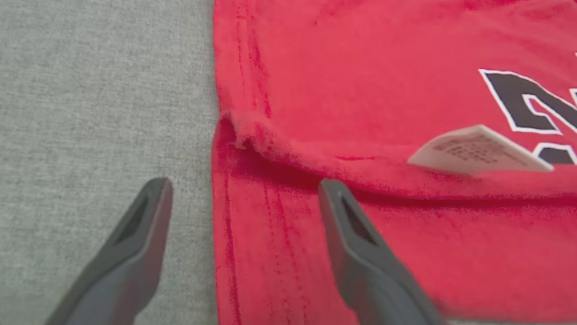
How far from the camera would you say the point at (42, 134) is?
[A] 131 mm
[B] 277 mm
A
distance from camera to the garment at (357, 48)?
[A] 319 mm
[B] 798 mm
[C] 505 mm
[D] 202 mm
D
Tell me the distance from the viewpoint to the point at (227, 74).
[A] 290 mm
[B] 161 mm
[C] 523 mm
B
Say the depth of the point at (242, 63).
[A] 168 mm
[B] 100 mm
A
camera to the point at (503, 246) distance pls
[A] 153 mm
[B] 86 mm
A
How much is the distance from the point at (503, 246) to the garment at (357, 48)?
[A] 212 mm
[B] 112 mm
B
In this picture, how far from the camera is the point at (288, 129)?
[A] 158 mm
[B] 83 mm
A
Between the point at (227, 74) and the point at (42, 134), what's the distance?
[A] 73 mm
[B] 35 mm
A
